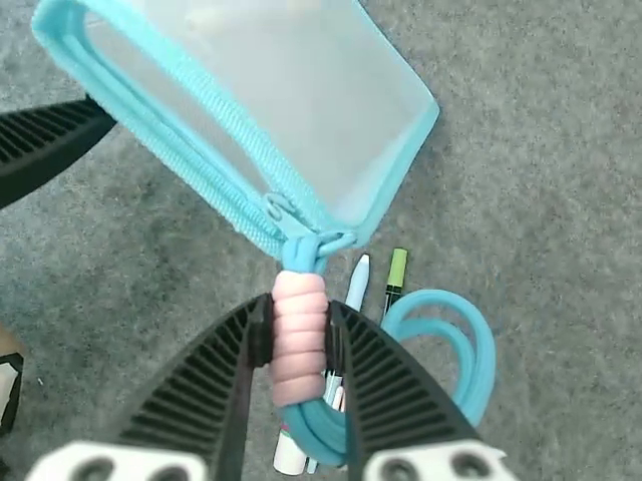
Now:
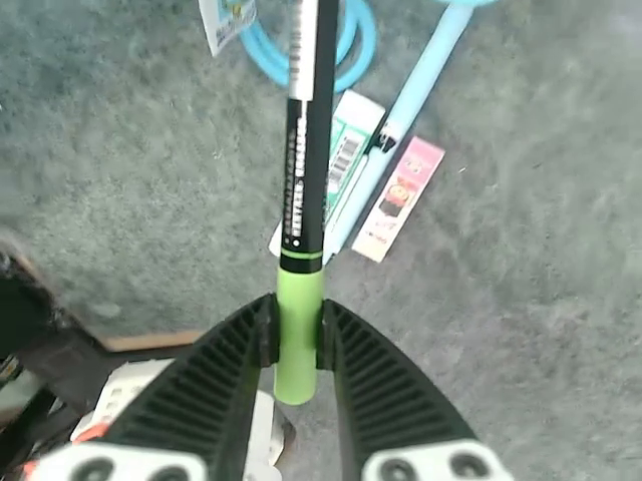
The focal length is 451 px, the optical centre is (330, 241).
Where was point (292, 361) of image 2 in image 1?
moved
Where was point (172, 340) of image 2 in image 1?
out of view
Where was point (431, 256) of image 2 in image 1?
hidden
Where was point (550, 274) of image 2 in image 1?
hidden
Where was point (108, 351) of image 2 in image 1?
out of view
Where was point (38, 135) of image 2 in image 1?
[70, 400]
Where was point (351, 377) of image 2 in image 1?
on the gripper
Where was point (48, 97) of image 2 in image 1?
[79, 372]
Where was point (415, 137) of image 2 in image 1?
hidden
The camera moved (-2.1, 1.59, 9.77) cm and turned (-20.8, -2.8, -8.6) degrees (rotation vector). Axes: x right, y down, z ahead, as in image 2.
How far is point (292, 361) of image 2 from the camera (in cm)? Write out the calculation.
Match in image 1: it moved, so can't triangulate
Depth by eye ≈ 13.1 cm
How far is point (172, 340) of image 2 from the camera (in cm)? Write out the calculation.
Match in image 1: out of view, so can't triangulate
Depth by eye ≈ 24.1 cm
